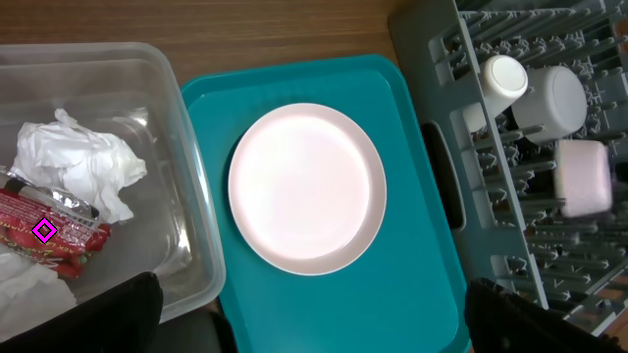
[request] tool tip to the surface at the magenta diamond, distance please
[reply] 236 mm
